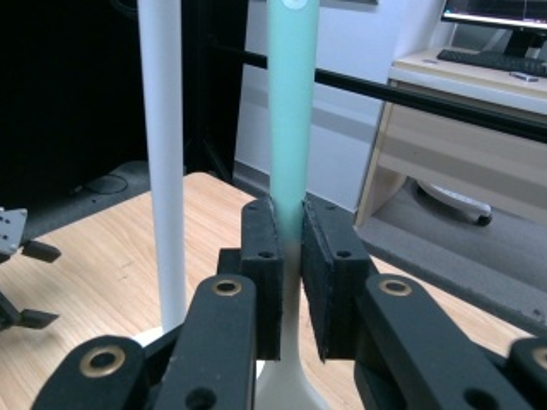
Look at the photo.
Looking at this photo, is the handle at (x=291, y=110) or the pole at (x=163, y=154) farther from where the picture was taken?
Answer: The pole.
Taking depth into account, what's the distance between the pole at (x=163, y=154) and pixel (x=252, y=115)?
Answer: 5.9 feet.
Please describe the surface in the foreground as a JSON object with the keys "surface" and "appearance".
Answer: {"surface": "tabletop", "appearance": "light wood grain"}
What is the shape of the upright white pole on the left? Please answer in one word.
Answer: Cylindrical
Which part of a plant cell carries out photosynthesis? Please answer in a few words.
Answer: The chloroplast
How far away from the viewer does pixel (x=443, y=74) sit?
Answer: 4.4 feet.
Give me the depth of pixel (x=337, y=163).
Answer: 5.8 feet.
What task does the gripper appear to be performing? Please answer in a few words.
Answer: Grasping an upright rod-like object
